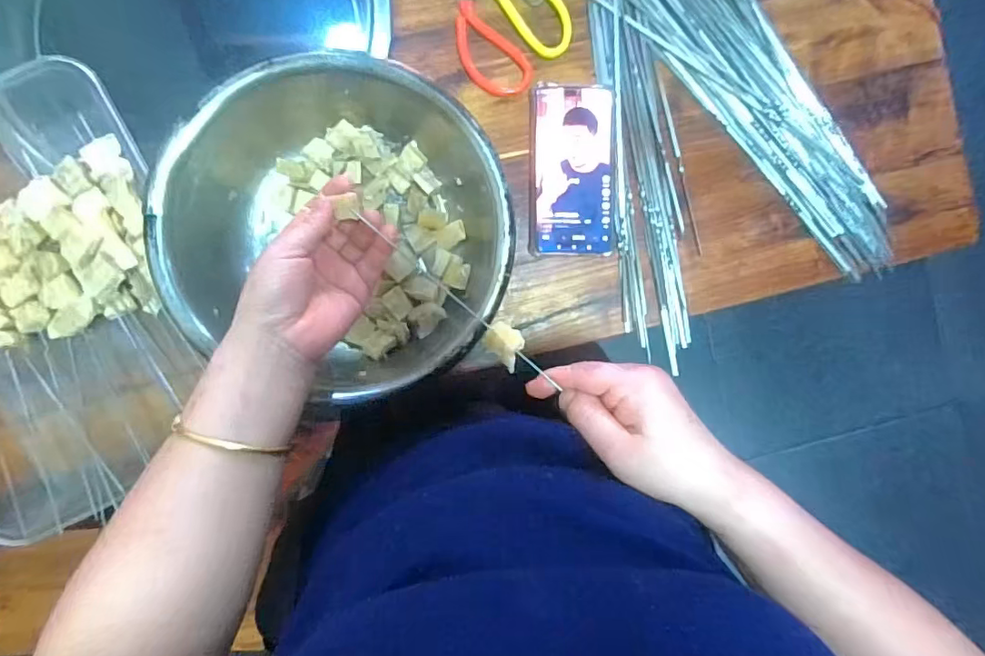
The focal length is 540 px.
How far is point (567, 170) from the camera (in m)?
0.511
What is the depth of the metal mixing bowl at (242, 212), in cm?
46.0
